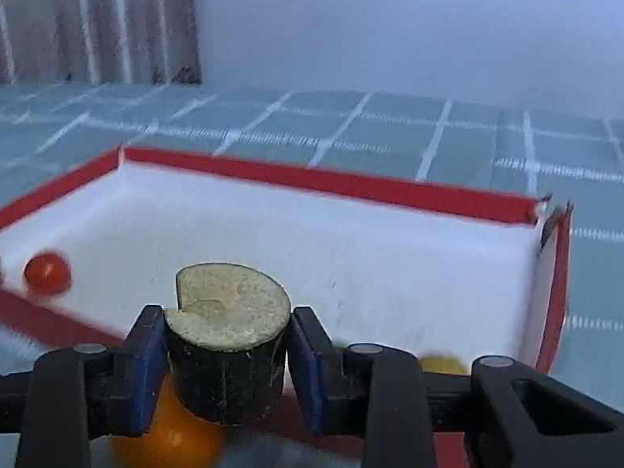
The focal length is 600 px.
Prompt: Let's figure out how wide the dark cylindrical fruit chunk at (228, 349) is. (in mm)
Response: Just about 24 mm.

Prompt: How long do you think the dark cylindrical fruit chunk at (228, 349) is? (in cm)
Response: Probably 3.6 cm.

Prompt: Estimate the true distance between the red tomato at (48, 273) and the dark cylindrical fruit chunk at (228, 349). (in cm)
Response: About 22.5 cm apart.

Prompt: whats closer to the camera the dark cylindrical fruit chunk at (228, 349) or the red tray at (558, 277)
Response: The dark cylindrical fruit chunk is closer.

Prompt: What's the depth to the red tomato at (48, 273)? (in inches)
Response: I'd estimate 12.5 in.

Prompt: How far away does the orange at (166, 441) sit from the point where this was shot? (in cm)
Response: Roughly 19.3 cm.

